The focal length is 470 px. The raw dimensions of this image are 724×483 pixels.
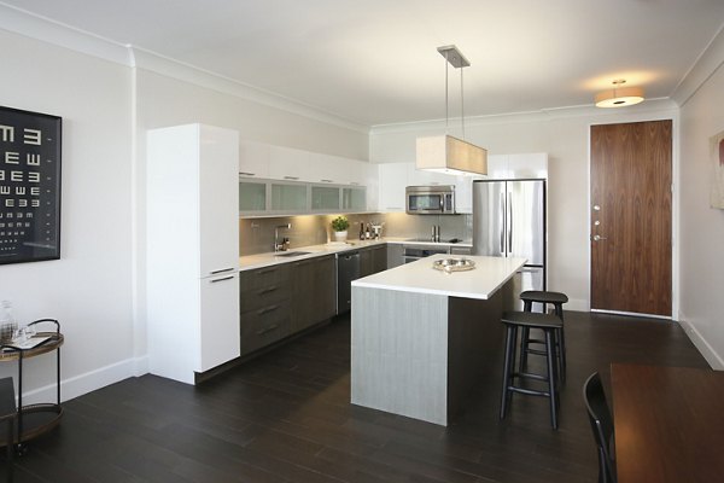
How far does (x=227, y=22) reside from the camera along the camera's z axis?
324 centimetres

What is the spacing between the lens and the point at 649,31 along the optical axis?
348 centimetres

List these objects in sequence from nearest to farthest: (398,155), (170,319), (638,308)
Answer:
(170,319) < (638,308) < (398,155)

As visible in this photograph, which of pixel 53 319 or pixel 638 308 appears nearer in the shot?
pixel 53 319

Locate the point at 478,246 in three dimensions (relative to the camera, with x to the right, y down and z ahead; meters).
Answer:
(1.52, 0.07, 6.18)

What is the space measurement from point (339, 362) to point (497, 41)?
3.00m

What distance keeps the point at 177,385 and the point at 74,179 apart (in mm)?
1753

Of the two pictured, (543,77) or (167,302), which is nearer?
(167,302)

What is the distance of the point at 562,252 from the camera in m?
6.32

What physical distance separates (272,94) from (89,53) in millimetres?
2020

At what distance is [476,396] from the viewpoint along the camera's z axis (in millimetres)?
3523

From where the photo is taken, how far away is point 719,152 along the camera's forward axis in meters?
3.71

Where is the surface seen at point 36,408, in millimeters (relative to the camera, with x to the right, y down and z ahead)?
(-2131, 1095, 3105)

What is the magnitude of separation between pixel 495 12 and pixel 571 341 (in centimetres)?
338

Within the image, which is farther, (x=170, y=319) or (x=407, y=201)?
(x=407, y=201)

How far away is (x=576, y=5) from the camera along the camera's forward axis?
301 centimetres

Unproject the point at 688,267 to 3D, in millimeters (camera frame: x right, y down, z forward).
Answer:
(3579, 284, 5195)

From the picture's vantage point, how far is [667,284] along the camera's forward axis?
5.85 m

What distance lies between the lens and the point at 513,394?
3.57 meters

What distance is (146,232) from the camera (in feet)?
13.0

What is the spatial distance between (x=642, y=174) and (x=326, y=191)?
12.9 ft

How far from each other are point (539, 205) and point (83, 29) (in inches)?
194

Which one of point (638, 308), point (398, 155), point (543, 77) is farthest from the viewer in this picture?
point (398, 155)
